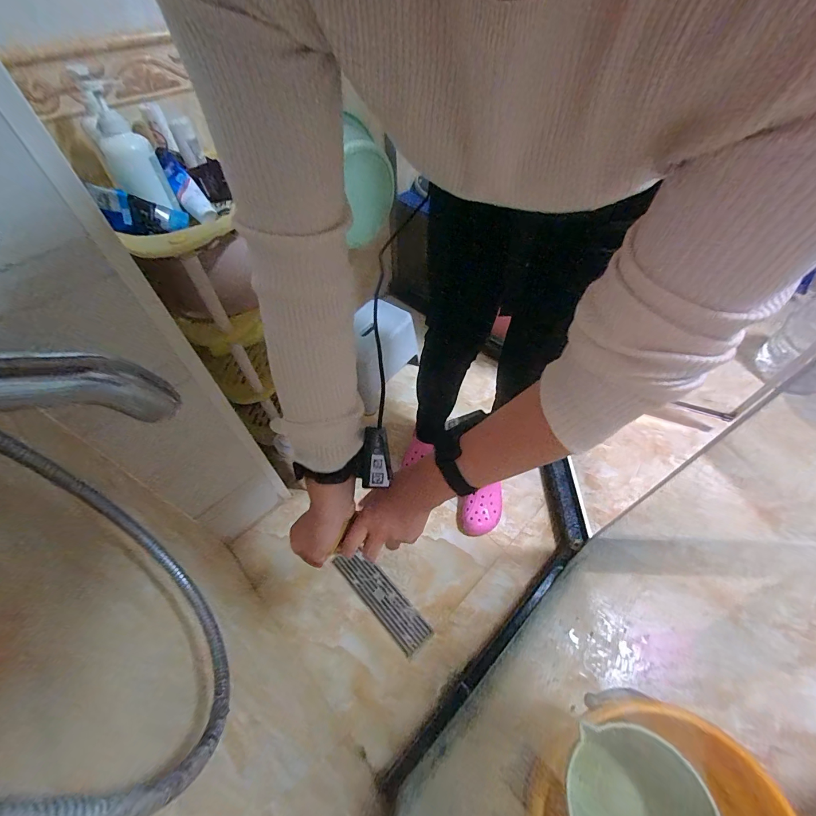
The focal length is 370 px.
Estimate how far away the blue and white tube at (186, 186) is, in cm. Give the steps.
Opposite edges: (156, 150), (207, 221)
Actual span: about 16.4 cm
Span in pixels = sqrt((207 - 156)^2 + (221 - 150)^2) = 87 px
Distance = focal length * actual span / span in pixels = 370 * 16.4 / 87 = 69.7 cm
